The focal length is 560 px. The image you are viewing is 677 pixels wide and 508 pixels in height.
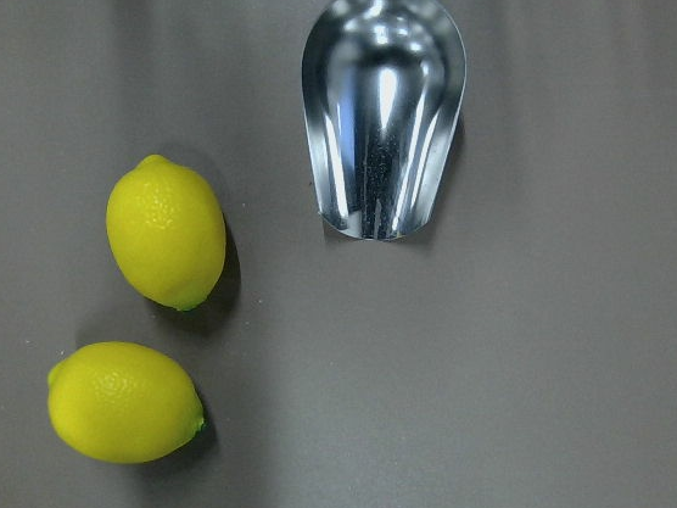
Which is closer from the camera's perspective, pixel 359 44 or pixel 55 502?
pixel 359 44

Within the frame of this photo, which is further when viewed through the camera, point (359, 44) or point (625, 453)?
point (625, 453)

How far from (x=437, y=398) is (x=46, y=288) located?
27.1 cm

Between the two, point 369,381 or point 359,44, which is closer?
point 359,44

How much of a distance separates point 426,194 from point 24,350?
0.286 metres

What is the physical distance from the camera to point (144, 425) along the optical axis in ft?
1.058

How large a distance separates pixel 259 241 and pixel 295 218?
2.8 cm

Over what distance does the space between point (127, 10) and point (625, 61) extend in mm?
332

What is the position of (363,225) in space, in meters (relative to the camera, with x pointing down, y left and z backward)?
(-0.018, -0.016, -0.362)

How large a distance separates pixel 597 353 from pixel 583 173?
11.9 centimetres

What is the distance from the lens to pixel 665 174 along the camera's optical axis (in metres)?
0.363

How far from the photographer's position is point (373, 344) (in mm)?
372

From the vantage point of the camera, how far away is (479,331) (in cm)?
36.9

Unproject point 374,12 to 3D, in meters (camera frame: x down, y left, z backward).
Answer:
(-0.140, -0.021, -0.328)

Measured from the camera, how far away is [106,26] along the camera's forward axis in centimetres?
38.4

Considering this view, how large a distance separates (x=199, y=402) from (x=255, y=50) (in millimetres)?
231

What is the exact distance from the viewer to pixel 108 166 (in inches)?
15.07

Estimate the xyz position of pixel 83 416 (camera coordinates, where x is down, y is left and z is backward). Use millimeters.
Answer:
(90, 142, -318)

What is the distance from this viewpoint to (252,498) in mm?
375

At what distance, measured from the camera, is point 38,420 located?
0.383 metres

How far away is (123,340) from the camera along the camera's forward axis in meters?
0.381
